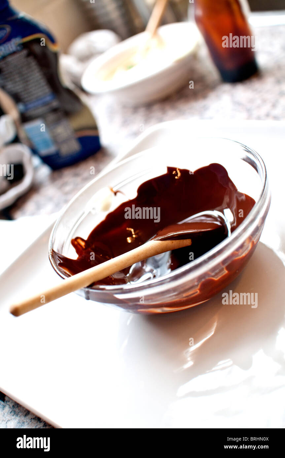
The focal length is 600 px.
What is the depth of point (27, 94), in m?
0.695
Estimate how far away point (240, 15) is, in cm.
71.2
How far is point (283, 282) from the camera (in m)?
0.423
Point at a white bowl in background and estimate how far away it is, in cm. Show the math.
Position in the image: (155, 74)
Endpoints: (86, 90), (196, 45)
Size in pixels = sqrt((196 - 86)^2 + (90 - 45)^2) = 119 px
Real size ≈ 16.4 cm
Distance = focal length * real size / size in pixels = 600 * 16.4 / 119 = 82.7 cm
